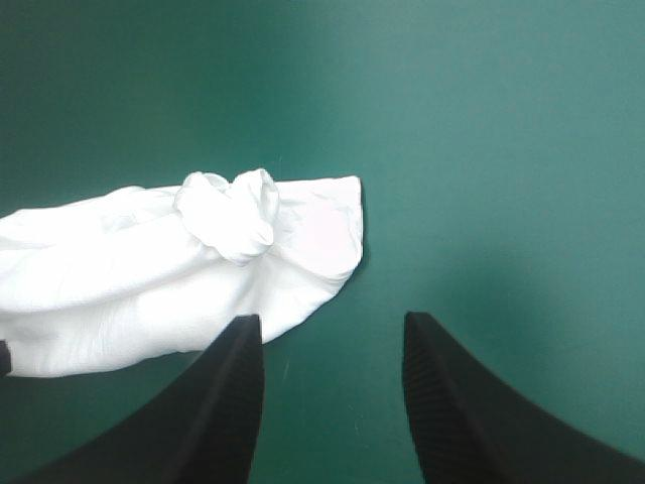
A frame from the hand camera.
Operator: Quick one: depth of the spot at pixel (563, 230)?
Robot: The depth of the spot at pixel (563, 230) is 0.292 m.
Operator: Not the pixel distance, the real one: how far is the spot at pixel (279, 122) from the spot at pixel (214, 310)?
Robot: A straight line from the spot at pixel (279, 122) to the spot at pixel (214, 310) would be 0.142 m long.
Operator: Find the depth of the spot at pixel (69, 73).
Robot: The camera sees the spot at pixel (69, 73) at a depth of 0.431 m.
Operator: Depth-wise, which is further back, the spot at pixel (303, 192) or the spot at pixel (570, 184)?
Robot: In this photo, of the spot at pixel (303, 192) and the spot at pixel (570, 184), the more distant one is the spot at pixel (303, 192).
Operator: What's the camera's distance to the spot at pixel (214, 310)?
Robot: The spot at pixel (214, 310) sits 0.353 m from the camera.
Operator: camera to the spot at pixel (279, 122) distance pls
Robot: Looking through the camera, the spot at pixel (279, 122) is about 0.361 m away.
Operator: I want to know how far the spot at pixel (449, 185) is from the camera.
Robot: The range from the camera to the spot at pixel (449, 185) is 0.316 m.
